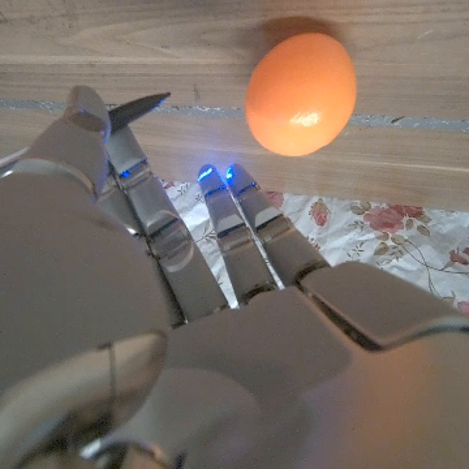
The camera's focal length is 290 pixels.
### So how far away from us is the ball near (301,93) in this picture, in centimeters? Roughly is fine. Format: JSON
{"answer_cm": 18}

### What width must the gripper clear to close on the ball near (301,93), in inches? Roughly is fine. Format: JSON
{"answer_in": 3}

